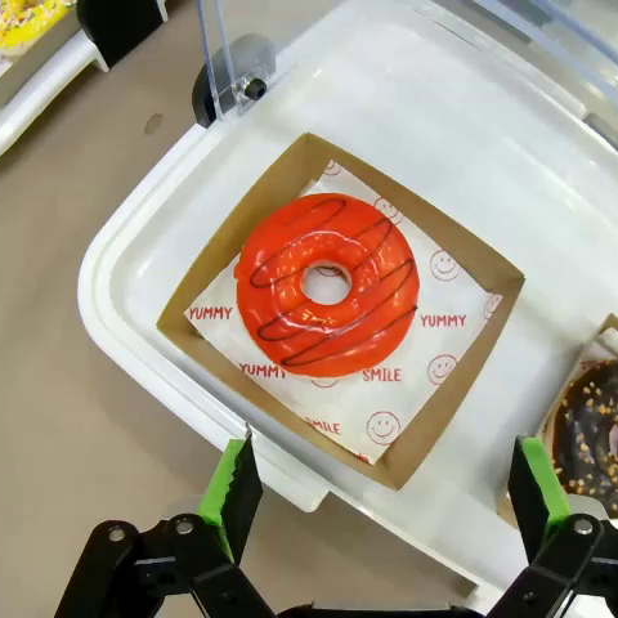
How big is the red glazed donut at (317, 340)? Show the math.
Real size ≈ 8.8 cm
Edges: (240, 314), (413, 256)
Size in pixels = √((413 − 240)² + (314 − 256)²) = 182 px
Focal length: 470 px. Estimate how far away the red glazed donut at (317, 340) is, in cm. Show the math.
Depth = focal length × real size ÷ size in pixels = 470 × 8.8 ÷ 182 = 22.7 cm
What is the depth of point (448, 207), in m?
0.269
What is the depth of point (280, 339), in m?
0.212
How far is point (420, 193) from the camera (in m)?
0.267
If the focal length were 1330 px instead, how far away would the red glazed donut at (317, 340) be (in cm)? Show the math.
Depth = focal length × real size ÷ size in pixels = 1330 × 8.8 ÷ 182 = 64.3 cm
